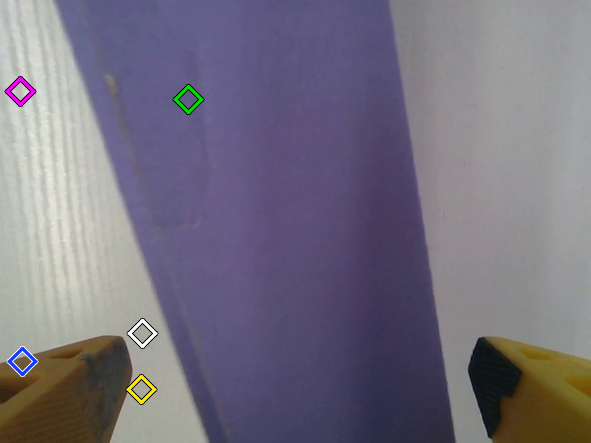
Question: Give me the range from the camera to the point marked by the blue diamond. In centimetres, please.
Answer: 7.7 centimeters

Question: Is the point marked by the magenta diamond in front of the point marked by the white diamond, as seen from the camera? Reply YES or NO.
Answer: YES

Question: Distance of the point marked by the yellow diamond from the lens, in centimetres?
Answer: 16.8 centimeters

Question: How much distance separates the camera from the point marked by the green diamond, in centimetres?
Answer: 14.6 centimeters

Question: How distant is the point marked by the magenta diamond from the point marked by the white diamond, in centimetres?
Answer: 11.0 centimeters

